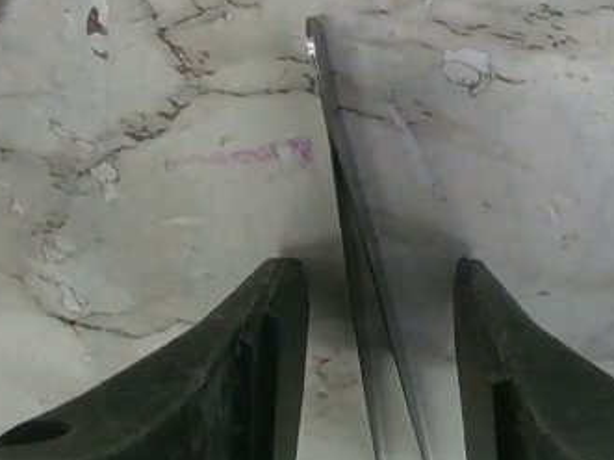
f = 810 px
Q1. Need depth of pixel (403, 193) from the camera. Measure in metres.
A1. Approximately 0.143m.

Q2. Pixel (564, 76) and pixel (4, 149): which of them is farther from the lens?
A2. Pixel (4, 149) is further.

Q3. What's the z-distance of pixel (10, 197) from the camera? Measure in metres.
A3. Looks like 0.155m.

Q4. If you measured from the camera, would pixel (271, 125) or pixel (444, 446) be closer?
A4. Closer: pixel (271, 125)

